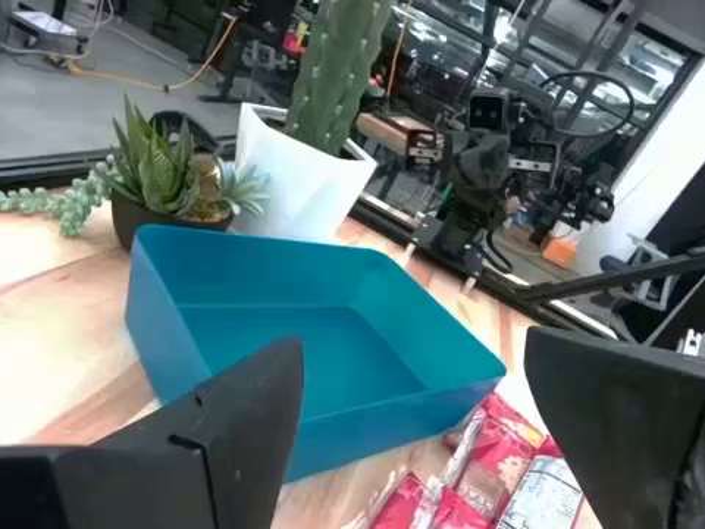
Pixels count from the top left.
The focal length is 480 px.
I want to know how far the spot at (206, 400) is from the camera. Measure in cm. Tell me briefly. 7 centimetres or so.
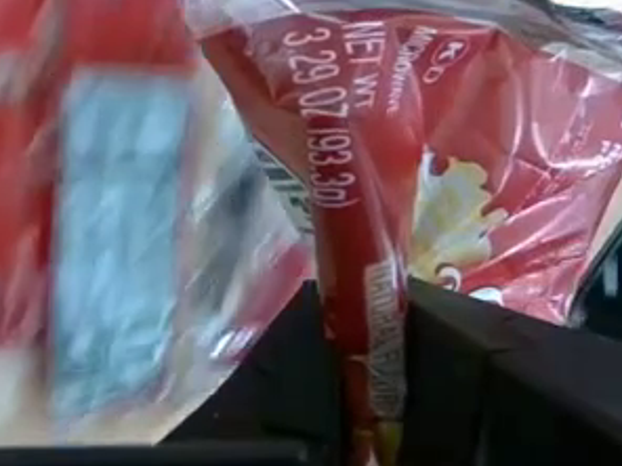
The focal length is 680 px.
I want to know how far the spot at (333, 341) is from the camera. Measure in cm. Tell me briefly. 8 centimetres or so.
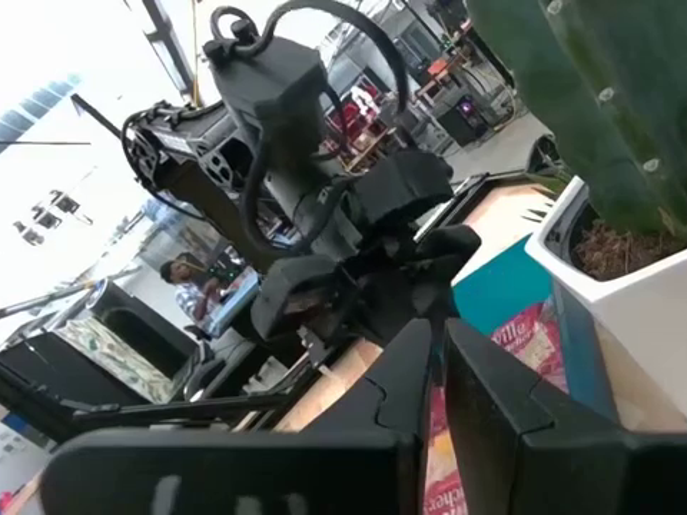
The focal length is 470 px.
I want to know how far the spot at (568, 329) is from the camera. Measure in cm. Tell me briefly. 27 centimetres or so.
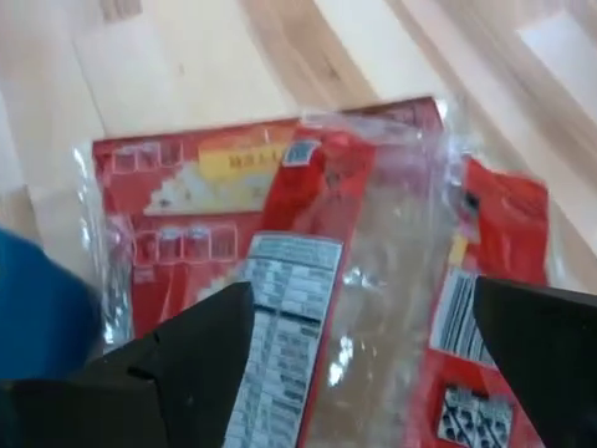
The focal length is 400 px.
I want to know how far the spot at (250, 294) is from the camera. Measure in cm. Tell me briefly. 11 centimetres or so.
